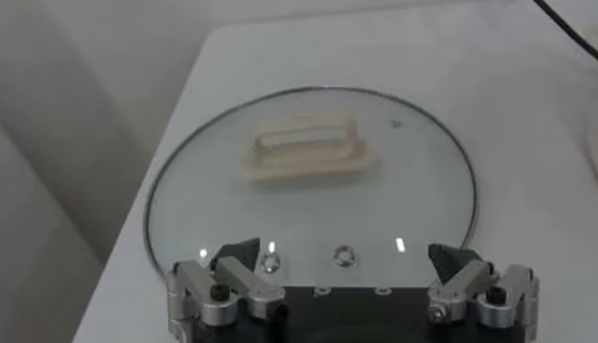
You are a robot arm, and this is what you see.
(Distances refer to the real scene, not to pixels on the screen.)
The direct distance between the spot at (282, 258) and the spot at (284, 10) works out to forty-one centimetres.
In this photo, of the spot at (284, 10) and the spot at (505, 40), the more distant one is the spot at (284, 10).
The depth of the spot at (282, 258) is thirty-one centimetres.
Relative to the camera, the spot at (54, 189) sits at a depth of eighty-four centimetres.
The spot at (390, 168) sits thirty-five centimetres from the camera.
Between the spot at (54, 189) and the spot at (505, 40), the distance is eighty-three centimetres.
